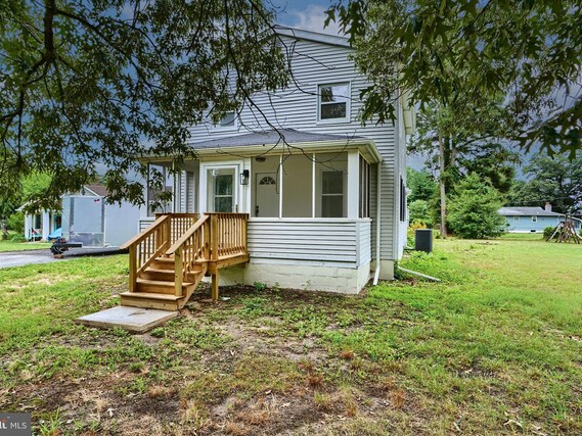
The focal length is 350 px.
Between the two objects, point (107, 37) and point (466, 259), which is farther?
point (466, 259)

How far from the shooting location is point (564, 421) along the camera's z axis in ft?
8.96

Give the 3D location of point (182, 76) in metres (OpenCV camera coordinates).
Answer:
(-1.25, -1.64, 3.99)

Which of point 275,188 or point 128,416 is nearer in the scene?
point 128,416

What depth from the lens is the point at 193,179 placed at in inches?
380

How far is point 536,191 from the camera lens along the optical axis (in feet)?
148

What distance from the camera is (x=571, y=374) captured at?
11.7 feet

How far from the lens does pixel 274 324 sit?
5.12 metres

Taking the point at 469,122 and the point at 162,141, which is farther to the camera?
the point at 469,122

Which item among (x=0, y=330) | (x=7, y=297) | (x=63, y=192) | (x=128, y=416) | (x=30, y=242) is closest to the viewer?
(x=128, y=416)

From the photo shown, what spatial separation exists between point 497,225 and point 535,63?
24657 millimetres

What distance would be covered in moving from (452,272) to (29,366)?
982 centimetres

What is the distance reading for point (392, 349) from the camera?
4114 mm

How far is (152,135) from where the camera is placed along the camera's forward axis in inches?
155

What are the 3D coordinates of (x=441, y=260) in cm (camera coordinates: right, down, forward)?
(539, 154, 1253)

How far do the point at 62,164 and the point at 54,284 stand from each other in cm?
585

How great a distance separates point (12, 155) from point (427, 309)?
6.20 metres

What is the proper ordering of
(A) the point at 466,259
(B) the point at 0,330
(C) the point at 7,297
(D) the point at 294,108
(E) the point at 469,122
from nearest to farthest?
1. (B) the point at 0,330
2. (E) the point at 469,122
3. (C) the point at 7,297
4. (D) the point at 294,108
5. (A) the point at 466,259

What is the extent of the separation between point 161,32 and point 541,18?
410 centimetres

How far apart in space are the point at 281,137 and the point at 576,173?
1925 inches

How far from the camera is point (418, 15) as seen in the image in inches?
90.3

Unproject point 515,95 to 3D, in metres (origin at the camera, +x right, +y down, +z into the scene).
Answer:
(2.61, -1.43, 4.08)

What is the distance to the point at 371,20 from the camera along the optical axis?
542cm
